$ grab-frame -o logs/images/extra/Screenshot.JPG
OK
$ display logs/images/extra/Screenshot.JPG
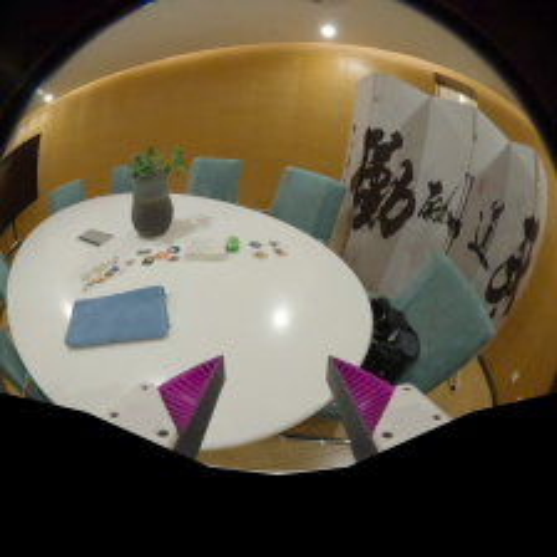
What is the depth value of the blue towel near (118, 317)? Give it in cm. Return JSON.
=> {"value_cm": 46.2}
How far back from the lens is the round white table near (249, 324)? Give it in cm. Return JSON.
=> {"value_cm": 55.0}
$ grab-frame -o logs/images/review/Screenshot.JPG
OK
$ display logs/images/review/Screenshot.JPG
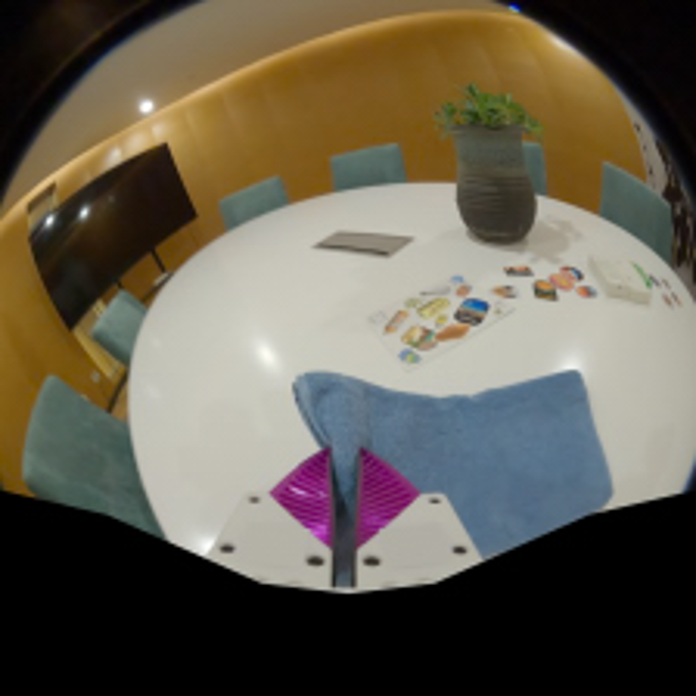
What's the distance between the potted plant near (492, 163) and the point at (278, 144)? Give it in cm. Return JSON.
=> {"value_cm": 296.8}
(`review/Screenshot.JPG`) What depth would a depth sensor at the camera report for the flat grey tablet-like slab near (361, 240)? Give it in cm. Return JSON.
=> {"value_cm": 71.5}
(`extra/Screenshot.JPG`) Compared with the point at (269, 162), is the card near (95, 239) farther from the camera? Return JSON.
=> {"value": false}
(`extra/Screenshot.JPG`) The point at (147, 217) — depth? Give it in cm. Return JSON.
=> {"value_cm": 75.8}
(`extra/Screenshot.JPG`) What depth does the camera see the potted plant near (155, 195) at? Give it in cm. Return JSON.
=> {"value_cm": 73.8}
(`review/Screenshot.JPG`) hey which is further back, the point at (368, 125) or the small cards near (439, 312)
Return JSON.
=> {"value": "point at (368, 125)"}
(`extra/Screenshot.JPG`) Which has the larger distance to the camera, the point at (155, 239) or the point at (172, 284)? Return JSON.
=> {"value": "point at (155, 239)"}
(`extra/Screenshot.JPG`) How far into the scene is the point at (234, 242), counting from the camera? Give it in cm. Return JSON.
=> {"value_cm": 83.2}
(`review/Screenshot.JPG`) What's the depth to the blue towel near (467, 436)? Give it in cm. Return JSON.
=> {"value_cm": 24.9}
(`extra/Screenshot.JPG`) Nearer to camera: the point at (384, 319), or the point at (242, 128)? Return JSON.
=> {"value": "point at (384, 319)"}
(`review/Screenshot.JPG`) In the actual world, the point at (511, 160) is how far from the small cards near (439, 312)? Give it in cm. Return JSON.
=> {"value_cm": 37.6}
